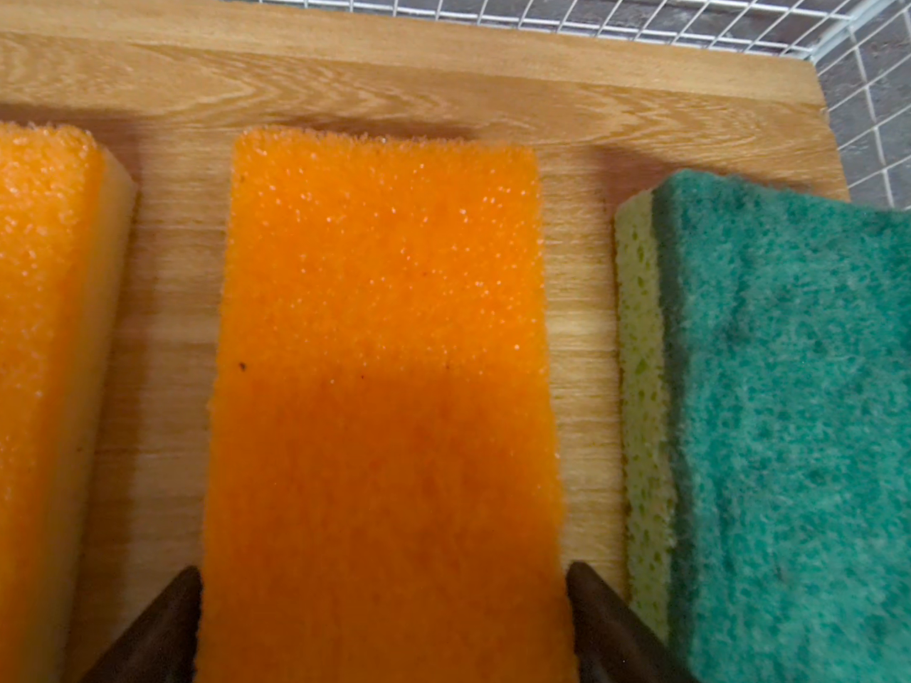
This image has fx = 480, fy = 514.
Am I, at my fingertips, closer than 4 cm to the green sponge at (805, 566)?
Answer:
No.
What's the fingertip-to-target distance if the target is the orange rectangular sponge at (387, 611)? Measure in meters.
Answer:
0.015 m.
